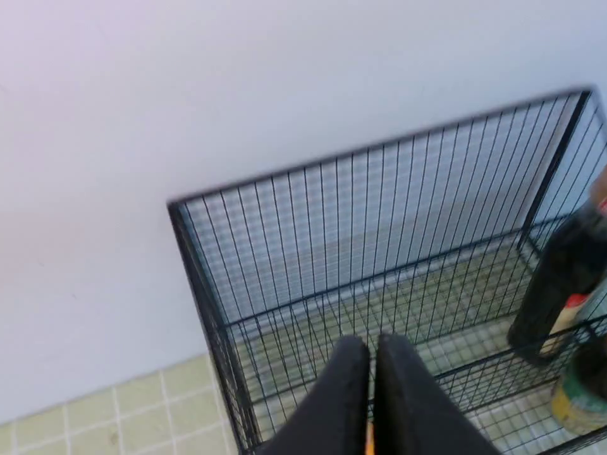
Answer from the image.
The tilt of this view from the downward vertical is 38 degrees.
